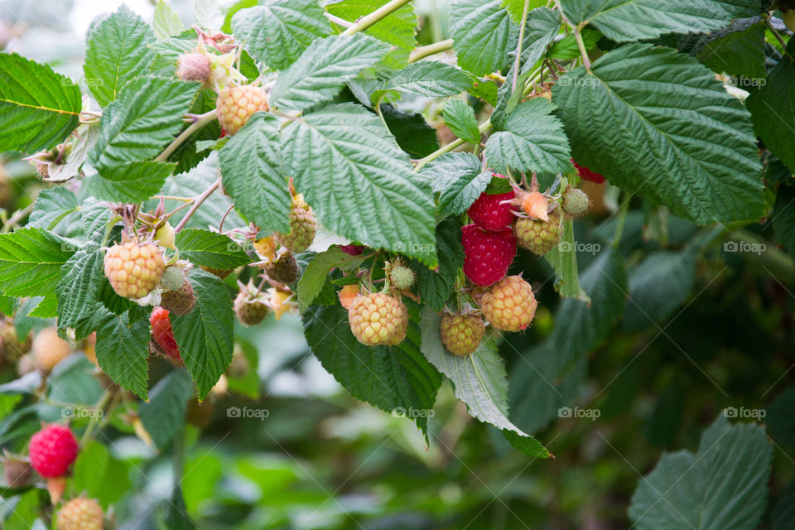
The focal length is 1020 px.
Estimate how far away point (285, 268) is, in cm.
38.3
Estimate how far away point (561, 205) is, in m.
0.365
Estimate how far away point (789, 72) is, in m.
0.396
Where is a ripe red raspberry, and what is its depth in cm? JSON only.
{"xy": [487, 253], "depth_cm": 36.3}
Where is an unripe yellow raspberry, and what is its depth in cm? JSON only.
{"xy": [509, 304], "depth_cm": 36.0}
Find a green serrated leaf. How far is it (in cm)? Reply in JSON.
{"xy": [663, 133], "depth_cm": 35.8}
